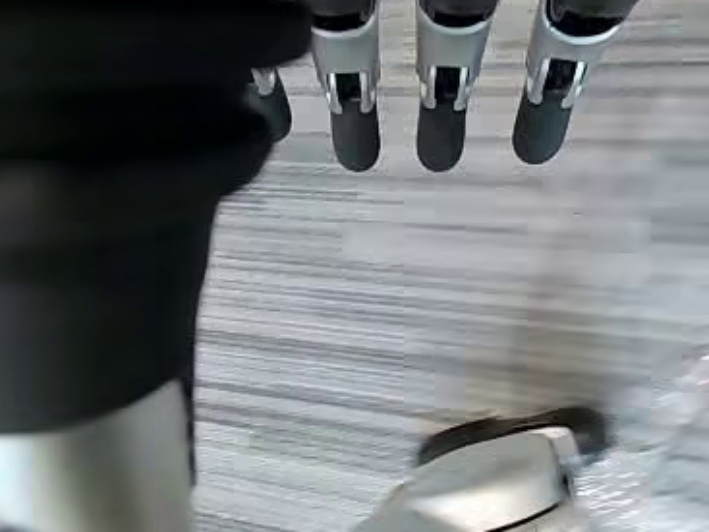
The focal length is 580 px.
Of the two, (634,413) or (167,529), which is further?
(634,413)

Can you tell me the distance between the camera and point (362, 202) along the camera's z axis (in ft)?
2.076

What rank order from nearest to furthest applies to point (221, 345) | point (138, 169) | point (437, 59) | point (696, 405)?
point (138, 169) → point (437, 59) → point (696, 405) → point (221, 345)

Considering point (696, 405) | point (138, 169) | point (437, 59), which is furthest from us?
point (696, 405)

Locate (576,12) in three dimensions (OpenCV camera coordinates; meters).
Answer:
(0.043, -0.049, 0.111)

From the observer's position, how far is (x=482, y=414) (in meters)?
0.578

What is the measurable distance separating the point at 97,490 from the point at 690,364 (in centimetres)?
57.1

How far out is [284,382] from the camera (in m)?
0.654

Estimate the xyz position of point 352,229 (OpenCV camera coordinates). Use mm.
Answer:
(-2, -40, 635)

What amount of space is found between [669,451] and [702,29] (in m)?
0.393

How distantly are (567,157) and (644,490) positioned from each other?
32.3 cm

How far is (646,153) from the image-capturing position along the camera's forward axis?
54.2 cm

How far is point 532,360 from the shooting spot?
0.564 meters

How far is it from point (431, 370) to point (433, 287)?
86mm

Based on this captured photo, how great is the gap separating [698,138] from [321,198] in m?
0.378

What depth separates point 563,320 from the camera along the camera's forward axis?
0.556 metres

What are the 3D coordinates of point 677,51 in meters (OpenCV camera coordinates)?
(0.304, -0.202, 0.537)

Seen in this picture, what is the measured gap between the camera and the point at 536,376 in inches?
22.11

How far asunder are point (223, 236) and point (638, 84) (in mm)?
469

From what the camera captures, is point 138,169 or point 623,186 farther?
point 623,186

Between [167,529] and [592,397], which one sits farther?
[592,397]

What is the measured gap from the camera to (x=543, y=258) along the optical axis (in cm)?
56.6

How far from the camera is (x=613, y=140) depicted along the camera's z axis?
550 millimetres
